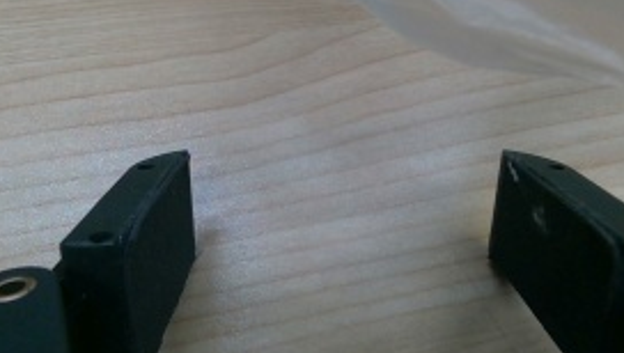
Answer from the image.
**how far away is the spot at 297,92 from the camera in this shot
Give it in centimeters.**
12.8 cm, roughly.

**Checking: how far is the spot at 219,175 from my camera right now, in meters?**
Approximately 0.116 m.

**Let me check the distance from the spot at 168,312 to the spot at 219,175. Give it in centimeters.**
I'd say 4.3 cm.

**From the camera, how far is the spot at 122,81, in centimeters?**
That's 12.8 cm.

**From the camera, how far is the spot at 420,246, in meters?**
I'd say 0.109 m.

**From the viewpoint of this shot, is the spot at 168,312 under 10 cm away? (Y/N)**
Y

